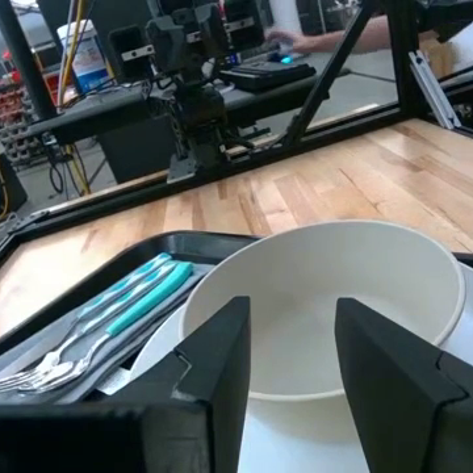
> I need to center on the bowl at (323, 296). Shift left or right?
right
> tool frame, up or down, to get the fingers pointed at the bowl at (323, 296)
down
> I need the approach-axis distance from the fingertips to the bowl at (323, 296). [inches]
8.1
